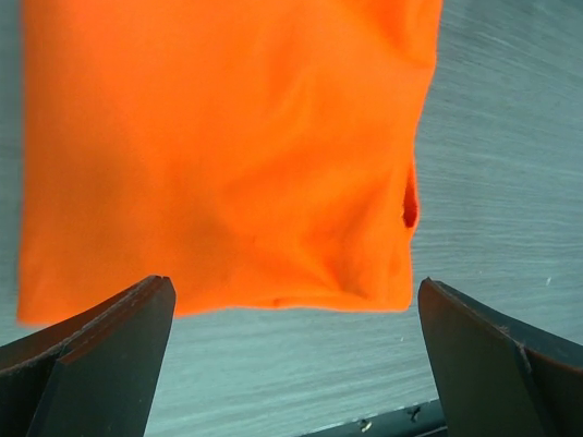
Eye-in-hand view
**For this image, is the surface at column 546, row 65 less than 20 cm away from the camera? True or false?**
false

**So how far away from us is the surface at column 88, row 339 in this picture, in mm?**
91 mm

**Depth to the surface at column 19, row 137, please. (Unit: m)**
0.173 m

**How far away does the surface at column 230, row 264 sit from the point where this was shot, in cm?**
20.4 cm

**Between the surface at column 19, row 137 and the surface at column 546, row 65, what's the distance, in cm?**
37.0 cm

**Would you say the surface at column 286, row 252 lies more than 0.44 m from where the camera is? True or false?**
false

